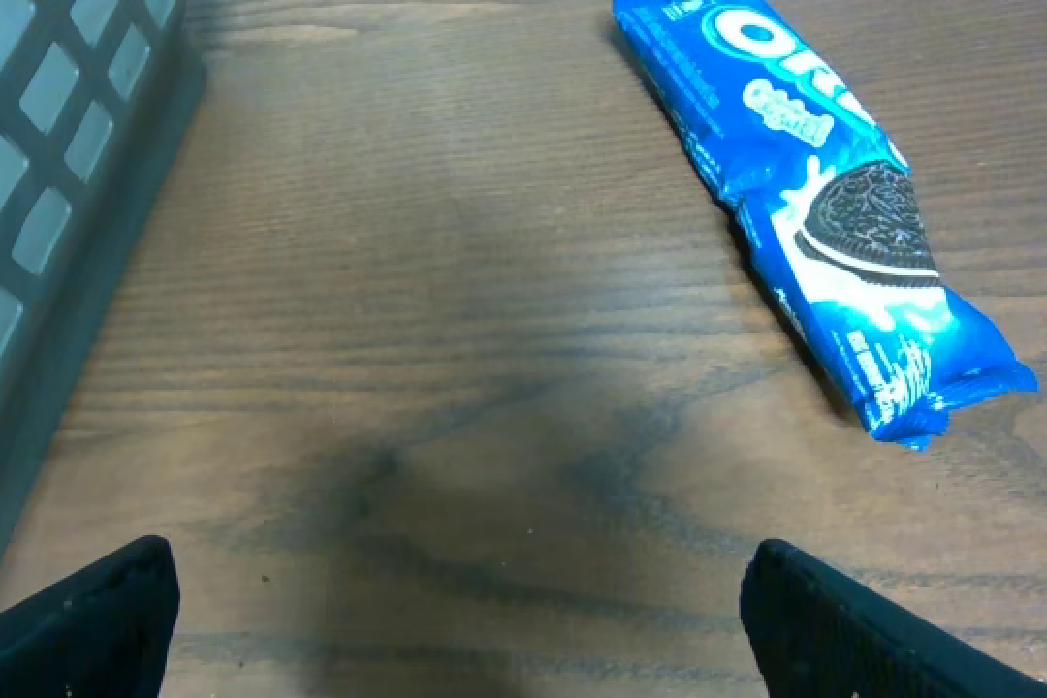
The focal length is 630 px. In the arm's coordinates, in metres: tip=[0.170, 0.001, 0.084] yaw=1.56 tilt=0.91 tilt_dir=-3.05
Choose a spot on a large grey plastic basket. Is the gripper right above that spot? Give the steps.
Large grey plastic basket: pixel (12, 103)
Spot straight below the gripper: (491, 609)
Gap right in the picture ≈ -0.122 m
Gap up in the picture ≈ 0.121 m
Picture right, in the arm's axes = (cos(yaw), sin(yaw)) = (cos(1.56), sin(1.56)) = (0.011, 1.000)
Picture up, in the arm's axes = (-sin(yaw), cos(yaw)) = (-1.000, 0.011)
Move = gap right * picture right + gap up * picture up = -0.122 * (0.011, 1.000) + 0.121 * (-1.000, 0.011) = (-0.122, -0.121) m
New position = tip + move = (0.170, 0.001) + (-0.122, -0.121) = (0.048, -0.120) m
Distance to move = sqrt((-0.122)^2 + (-0.121)^2) = 0.172 m
Lined up (within 0.02 m)? 0.172 >= 0.02, so no
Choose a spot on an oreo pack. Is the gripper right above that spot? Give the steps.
Oreo pack: pixel (801, 163)
Spot straight below the gripper: (491, 609)
Gap right in the picture ≈ 0.101 m
Gap up in the picture ≈ 0.126 m
Picture right, in the arm's axes = (cos(yaw), sin(yaw)) = (cos(1.56), sin(1.56)) = (0.011, 1.000)
Picture up, in the arm's axes = (-sin(yaw), cos(yaw)) = (-1.000, 0.011)
Move = gap right * picture right + gap up * picture up = 0.101 * (0.011, 1.000) + 0.126 * (-1.000, 0.011) = (-0.125, 0.102) m
New position = tip + move = (0.170, 0.001) + (-0.125, 0.102) = (0.045, 0.103) m
Distance to move = sqrt((-0.125)^2 + 0.102^2) = 0.161 m
Lined up (within 0.02 m)? 0.161 >= 0.02, so no
